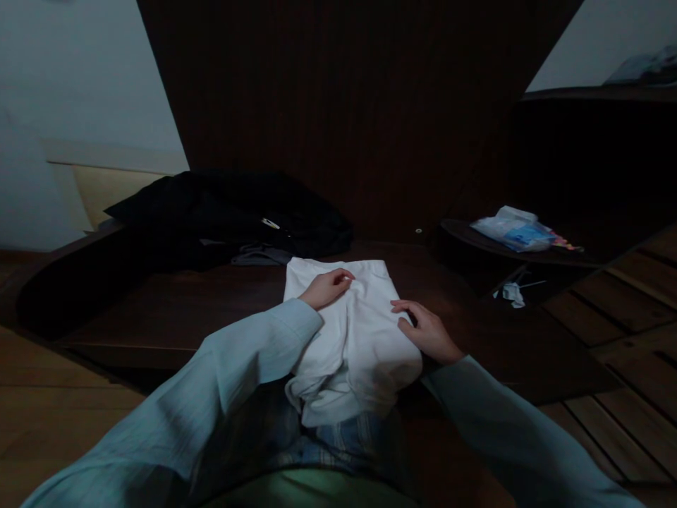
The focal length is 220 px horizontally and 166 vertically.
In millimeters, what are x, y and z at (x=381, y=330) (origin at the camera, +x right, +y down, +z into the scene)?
(71, 167, 359)

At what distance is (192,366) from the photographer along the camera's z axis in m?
0.241

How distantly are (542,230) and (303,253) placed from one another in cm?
53.2

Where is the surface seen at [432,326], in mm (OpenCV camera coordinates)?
(144, 147, 336)

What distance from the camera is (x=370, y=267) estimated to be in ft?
1.667

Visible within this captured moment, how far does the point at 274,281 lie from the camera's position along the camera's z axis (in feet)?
1.682

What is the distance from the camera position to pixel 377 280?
47.8cm

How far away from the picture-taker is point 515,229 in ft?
1.616

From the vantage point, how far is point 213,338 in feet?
0.914

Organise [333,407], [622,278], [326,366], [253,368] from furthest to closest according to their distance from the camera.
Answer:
[622,278] > [333,407] > [326,366] > [253,368]

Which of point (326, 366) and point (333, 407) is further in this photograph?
point (333, 407)

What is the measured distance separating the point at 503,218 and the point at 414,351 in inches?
18.16

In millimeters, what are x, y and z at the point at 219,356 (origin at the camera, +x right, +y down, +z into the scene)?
(-138, 159, 252)

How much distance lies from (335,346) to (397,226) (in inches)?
18.07

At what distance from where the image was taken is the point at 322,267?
0.486 meters

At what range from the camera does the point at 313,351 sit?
0.316 meters

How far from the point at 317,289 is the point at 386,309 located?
0.449 ft

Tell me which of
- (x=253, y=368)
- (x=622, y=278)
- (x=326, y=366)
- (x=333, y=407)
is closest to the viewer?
(x=253, y=368)

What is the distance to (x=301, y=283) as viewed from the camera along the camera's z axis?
0.448 metres

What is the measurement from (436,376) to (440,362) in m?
0.031

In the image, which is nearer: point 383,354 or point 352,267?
point 383,354

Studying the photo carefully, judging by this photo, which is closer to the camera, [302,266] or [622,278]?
[302,266]

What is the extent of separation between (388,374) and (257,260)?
377mm
